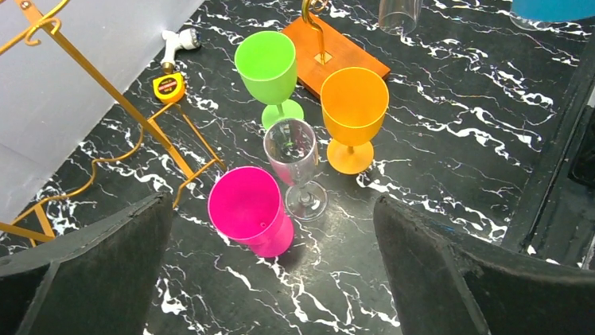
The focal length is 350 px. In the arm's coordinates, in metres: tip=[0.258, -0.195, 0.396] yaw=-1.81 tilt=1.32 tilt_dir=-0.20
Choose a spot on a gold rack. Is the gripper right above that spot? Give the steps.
Gold rack: at (43, 21)
Going straight down, the gripper lands at: (313, 284)
Gap right in the picture ≈ -0.211 m
Gap up in the picture ≈ 0.188 m
Picture right, in the arm's axes = (cos(yaw), sin(yaw)) = (cos(-1.81), sin(-1.81)) = (-0.237, -0.972)
Picture up, in the arm's axes = (-sin(yaw), cos(yaw)) = (0.972, -0.237)
Move = gap right · picture right + gap up · picture up = -0.211 · (-0.237, -0.972) + 0.188 · (0.972, -0.237) = (0.233, 0.161) m
Goal = tip + move = (0.258, -0.195) + (0.233, 0.161) = (0.491, -0.034) m
Distance to move = √(0.233² + 0.161²) = 0.283 m
Lined up (within 0.02 m)? 0.283 ≥ 0.02, so no
